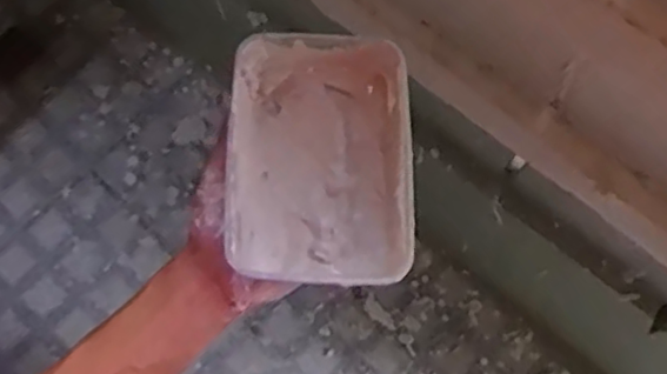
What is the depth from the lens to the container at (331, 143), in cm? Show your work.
Edges: (321, 34), (323, 284)
Real size across the view ~ 16.5 cm
Size in the image = sqrt((323 - 321)**2 + (284 - 34)**2) = 250 px
Focal length ~ 760 px
Distance = focal length * real size / size in the image = 760 * 16.5 / 250 = 50.2 cm
